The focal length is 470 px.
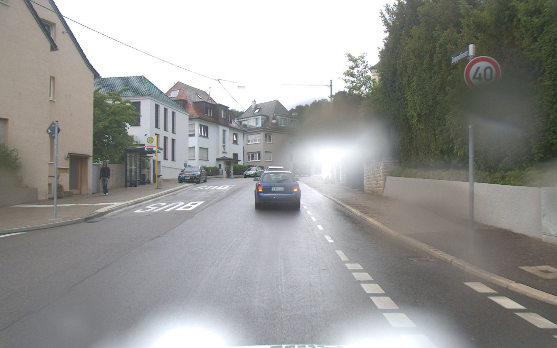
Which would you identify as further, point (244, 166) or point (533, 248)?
point (244, 166)

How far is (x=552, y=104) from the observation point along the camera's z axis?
30.9 feet

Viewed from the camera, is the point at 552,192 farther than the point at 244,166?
No

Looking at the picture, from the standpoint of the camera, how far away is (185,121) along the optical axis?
54.9 meters

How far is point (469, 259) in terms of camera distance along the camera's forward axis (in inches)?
308

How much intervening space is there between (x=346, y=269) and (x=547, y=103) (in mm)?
5646

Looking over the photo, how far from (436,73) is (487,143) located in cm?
364

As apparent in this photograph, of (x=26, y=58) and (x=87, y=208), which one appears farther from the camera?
(x=26, y=58)

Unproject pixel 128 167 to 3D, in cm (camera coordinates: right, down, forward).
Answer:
(-1081, -24, 3267)

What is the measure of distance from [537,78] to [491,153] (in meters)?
3.26

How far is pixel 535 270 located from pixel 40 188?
68.9 ft

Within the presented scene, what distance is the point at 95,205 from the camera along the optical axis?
18161 mm

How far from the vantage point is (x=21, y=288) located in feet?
20.2

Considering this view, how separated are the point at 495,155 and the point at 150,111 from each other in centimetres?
3849

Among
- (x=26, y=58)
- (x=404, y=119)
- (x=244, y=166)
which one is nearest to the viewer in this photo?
(x=404, y=119)

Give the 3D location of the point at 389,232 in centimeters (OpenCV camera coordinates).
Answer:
(259, 143, 1142)

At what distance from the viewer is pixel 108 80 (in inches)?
2022

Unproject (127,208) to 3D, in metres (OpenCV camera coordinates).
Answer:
(-6.28, 1.45, 18.87)

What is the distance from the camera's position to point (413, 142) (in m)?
19.1

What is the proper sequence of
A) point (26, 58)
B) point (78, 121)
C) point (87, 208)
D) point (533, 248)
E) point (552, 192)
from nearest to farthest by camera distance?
point (533, 248) < point (552, 192) < point (87, 208) < point (26, 58) < point (78, 121)

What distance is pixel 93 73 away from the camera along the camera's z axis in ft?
91.6

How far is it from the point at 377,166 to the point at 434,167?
18.4ft

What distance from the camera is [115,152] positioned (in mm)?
33274
